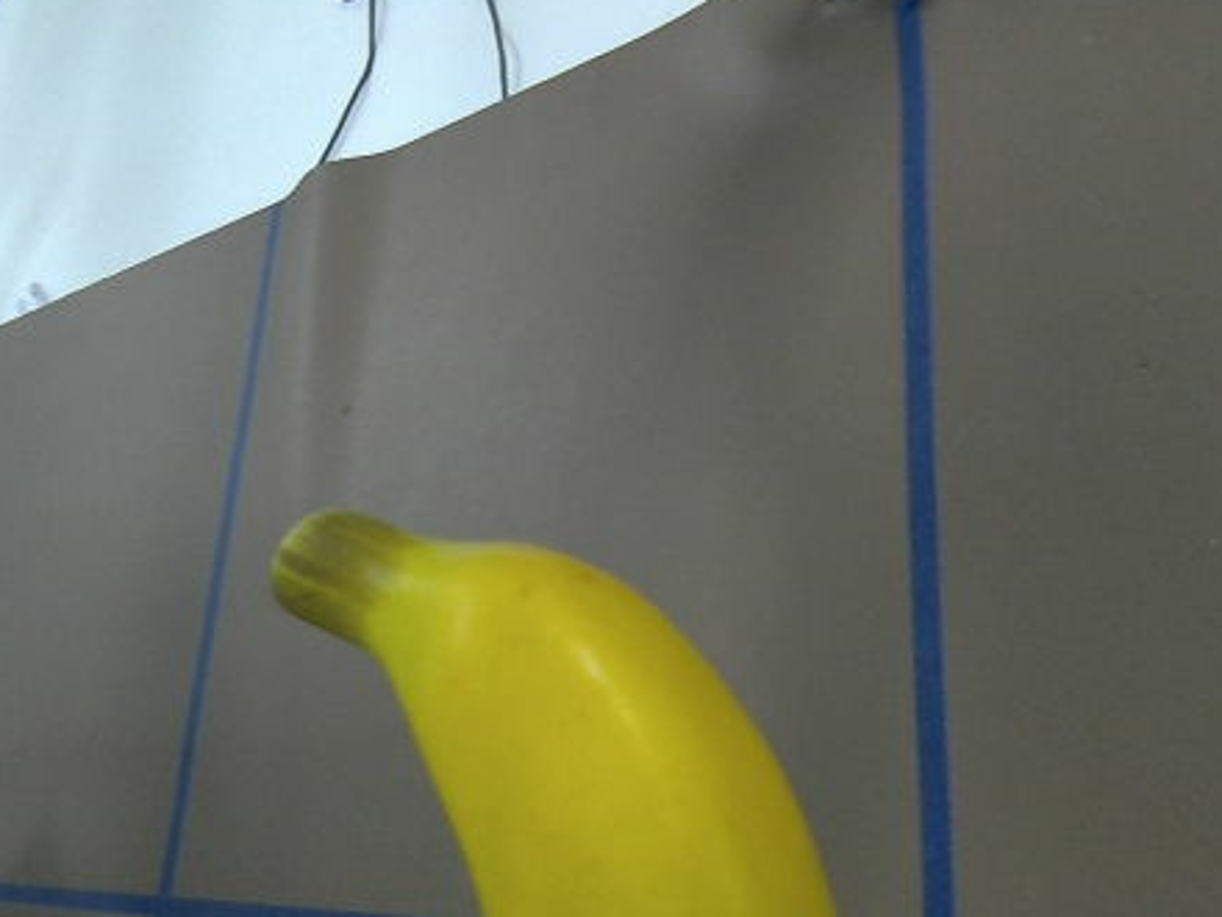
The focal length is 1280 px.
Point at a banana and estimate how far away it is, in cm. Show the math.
Position in the image: (634, 837)
Opposite edges: (478, 891), (783, 769)
Span in the image = sqrt((783 - 478)^2 + (891 - 769)^2) = 328 px
Physical span: about 3.8 cm
Distance = focal length * physical span / span in the image = 1280 * 3.8 / 328 = 14.8 cm
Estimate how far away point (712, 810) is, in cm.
13.9
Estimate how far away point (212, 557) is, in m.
0.731
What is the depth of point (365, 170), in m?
0.751
